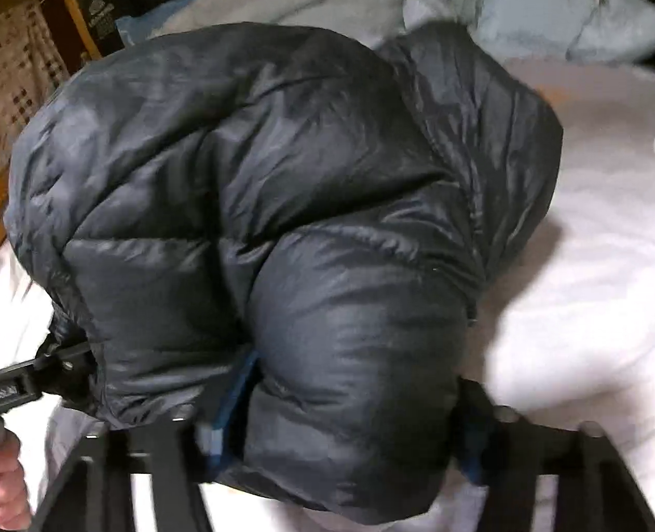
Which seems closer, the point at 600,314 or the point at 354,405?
the point at 354,405

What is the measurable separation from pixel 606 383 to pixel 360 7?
59.8cm

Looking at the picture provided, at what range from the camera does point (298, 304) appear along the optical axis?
0.270 ft

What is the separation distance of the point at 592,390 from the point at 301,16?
620mm

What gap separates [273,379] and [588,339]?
0.453ft

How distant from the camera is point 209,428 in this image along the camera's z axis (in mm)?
68

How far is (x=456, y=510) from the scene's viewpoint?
0.089m

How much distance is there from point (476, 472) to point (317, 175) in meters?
0.088

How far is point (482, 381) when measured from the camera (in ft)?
0.400

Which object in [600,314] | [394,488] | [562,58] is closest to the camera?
[394,488]

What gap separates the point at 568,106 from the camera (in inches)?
8.86

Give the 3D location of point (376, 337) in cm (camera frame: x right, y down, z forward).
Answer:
(1.1, 1.7, 7.4)

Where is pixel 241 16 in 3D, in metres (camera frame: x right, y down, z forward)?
(-0.162, -0.447, 0.429)

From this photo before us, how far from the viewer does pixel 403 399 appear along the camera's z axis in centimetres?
7.1

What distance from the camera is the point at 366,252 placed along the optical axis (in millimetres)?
82

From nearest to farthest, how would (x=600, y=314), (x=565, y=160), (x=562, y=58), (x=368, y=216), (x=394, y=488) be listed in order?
(x=394, y=488), (x=368, y=216), (x=600, y=314), (x=565, y=160), (x=562, y=58)

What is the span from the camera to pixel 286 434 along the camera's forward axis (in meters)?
0.072

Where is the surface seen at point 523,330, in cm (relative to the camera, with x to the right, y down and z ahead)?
(9.2, 3.1, 12.8)

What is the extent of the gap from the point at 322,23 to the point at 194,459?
1.936ft

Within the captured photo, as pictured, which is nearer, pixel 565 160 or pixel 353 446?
pixel 353 446

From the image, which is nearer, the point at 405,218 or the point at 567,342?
the point at 405,218

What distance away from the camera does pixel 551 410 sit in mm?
100

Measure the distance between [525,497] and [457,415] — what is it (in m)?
0.036
